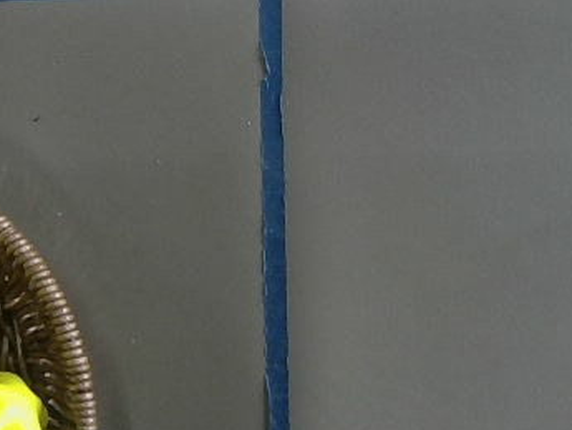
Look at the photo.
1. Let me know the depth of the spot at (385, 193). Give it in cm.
33.2 cm
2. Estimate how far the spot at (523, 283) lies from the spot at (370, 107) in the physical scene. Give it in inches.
3.9 in
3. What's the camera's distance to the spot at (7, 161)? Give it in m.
0.357 m
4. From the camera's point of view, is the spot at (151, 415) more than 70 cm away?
no
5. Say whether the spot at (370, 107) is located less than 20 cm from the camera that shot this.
no
